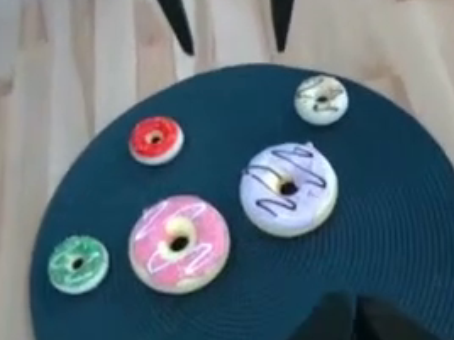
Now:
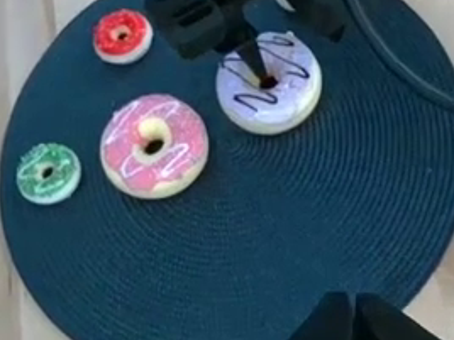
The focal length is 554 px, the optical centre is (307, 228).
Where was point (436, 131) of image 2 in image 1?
[443, 240]
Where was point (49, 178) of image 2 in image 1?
[79, 269]
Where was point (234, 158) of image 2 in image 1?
[254, 258]
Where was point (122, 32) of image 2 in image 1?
[156, 137]
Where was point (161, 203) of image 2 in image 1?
[183, 299]
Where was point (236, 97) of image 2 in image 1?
[258, 202]
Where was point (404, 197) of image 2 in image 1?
[412, 302]
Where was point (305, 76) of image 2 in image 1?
[323, 185]
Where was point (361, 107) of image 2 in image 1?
[374, 215]
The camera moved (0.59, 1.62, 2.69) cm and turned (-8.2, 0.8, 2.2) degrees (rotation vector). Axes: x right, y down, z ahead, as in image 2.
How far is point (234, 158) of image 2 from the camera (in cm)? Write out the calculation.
Same point in image 1: (254, 258)
Lens distortion: small
With the camera's turn undone = (254, 258) rotated by (8.2, -0.8, -2.2) degrees = (246, 181)
Shift in y = 181 - 158 = 23 px
Pixels from centre = 181 - 228 = -47 px
Depth = (focal length * move down - pixels from centre * move ahead) / shift = (554 * 1.62 - (-47) * 2.69) / 23 = (897.48 - (-126.43)) / 23 = 1023.91 / 23 = 44.5 cm
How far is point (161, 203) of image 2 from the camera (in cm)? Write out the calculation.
Same point in image 1: (183, 299)
Lens distortion: small
With the camera's turn undone = (183, 299) rotated by (8.2, -0.8, -2.2) degrees = (177, 224)
Shift in y = 224 - 203 = 21 px
Pixels from centre = 224 - 228 = -4 px
Depth = (focal length * move down - pixels from centre * move ahead) / shift = (554 * 1.62 - (-4) * 2.69) / 21 = (897.48 - (-10.76)) / 21 = 908.24 / 21 = 43.2 cm
